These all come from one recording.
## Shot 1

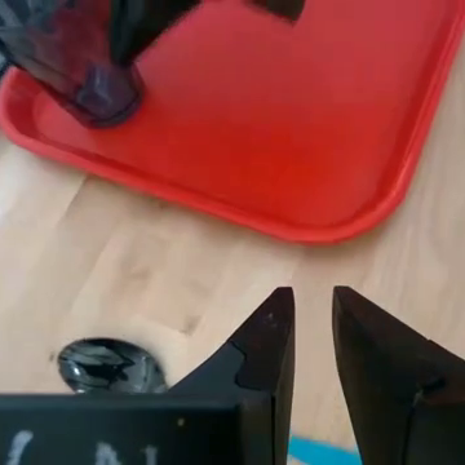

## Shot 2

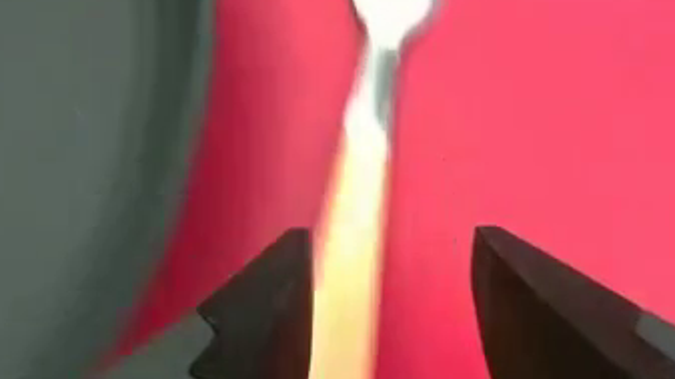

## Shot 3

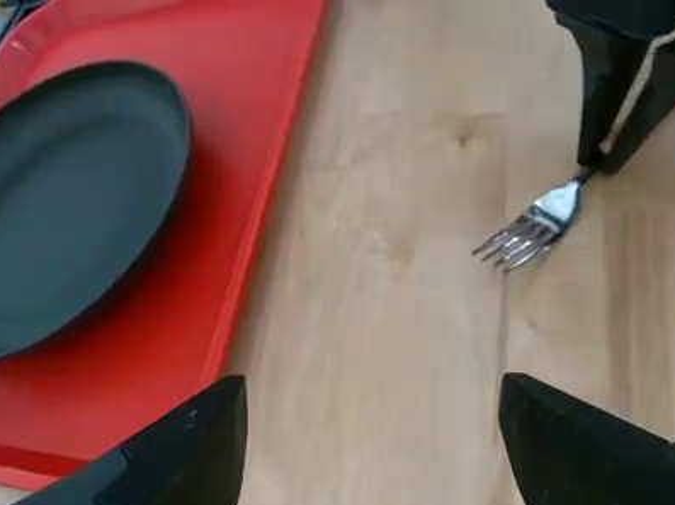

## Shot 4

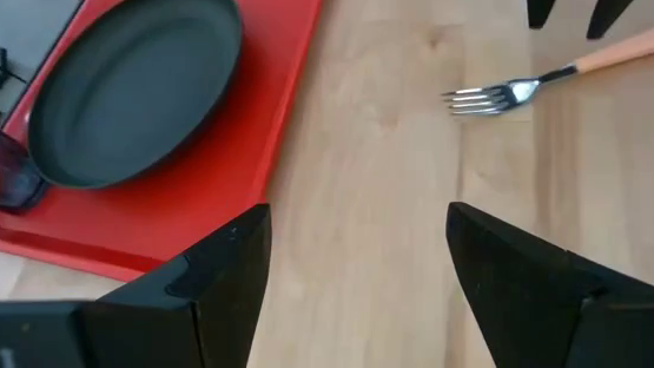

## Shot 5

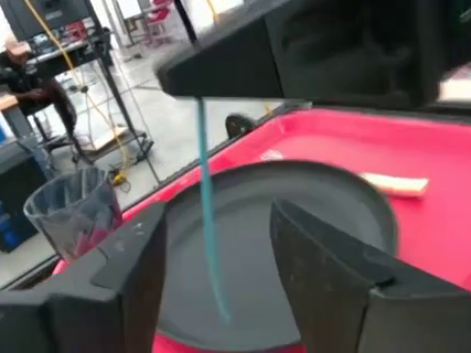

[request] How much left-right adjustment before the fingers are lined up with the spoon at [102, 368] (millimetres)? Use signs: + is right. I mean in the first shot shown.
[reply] -115
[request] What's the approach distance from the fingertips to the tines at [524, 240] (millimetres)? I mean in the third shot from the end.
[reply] 181
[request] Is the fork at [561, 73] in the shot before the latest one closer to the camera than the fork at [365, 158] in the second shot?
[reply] no
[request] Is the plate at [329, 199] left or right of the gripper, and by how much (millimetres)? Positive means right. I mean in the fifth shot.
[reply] +134
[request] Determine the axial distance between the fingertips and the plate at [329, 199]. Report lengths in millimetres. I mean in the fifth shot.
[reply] 232
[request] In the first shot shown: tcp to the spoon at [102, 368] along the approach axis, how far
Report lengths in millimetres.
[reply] 113
